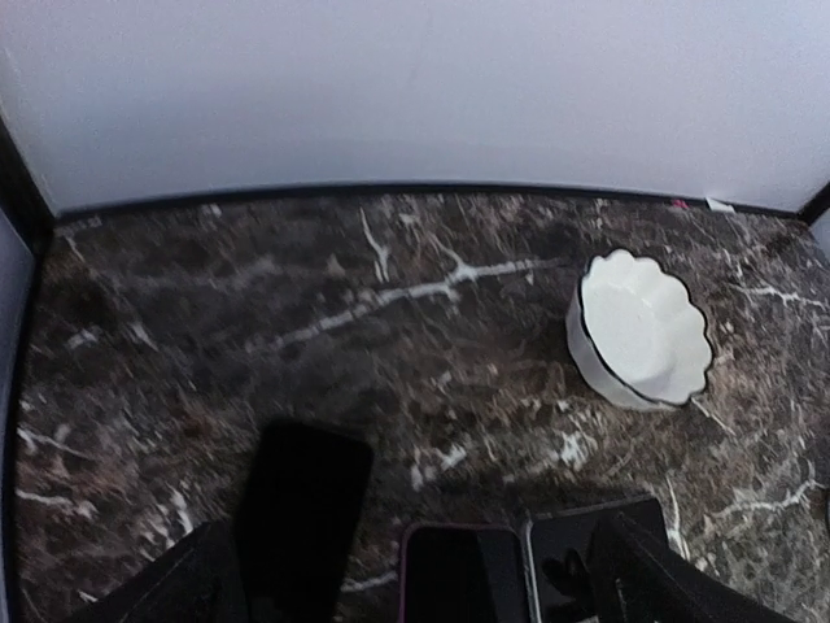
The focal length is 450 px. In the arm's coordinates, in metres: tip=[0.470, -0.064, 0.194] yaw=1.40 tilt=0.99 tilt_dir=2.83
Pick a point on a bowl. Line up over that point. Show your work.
Bowl: at (638, 347)
Where the gripper would land: (353, 557)
Gap right in the image ≈ 0.232 m
Gap up in the image ≈ 0.154 m
Image right, in the arm's axes = (cos(yaw), sin(yaw)) = (cos(1.40), sin(1.40)) = (0.170, 0.985)
Image up, in the arm's axes = (-sin(yaw), cos(yaw)) = (-0.985, 0.170)
Move = gap right × image right + gap up × image up = 0.232 × (0.170, 0.985) + 0.154 × (-0.985, 0.170) = (-0.112, 0.255) m
New position = tip + move = (0.470, -0.064) + (-0.112, 0.255) = (0.358, 0.191) m
Distance to move = √((-0.112)² + 0.255²) = 0.279 m
Lined up already (within 0.02 m)? 0.279 ≥ 0.02, so no
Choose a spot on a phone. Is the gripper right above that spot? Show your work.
Phone: at (462, 576)
Where the gripper would land: (353, 557)
Gap right in the image ≈ 0.051 m
Gap up in the image ≈ -0.012 m
Image right, in the arm's axes = (cos(yaw), sin(yaw)) = (cos(1.40), sin(1.40)) = (0.170, 0.985)
Image up, in the arm's axes = (-sin(yaw), cos(yaw)) = (-0.985, 0.170)
Move = gap right × image right + gap up × image up = 0.051 × (0.170, 0.985) + (-0.012) × (-0.985, 0.170) = (0.020, 0.048) m
New position = tip + move = (0.470, -0.064) + (0.020, 0.048) = (0.490, -0.016) m
Distance to move = √(0.020² + 0.048²) = 0.052 m
Lined up (within 0.02 m)? 0.052 ≥ 0.02, so no
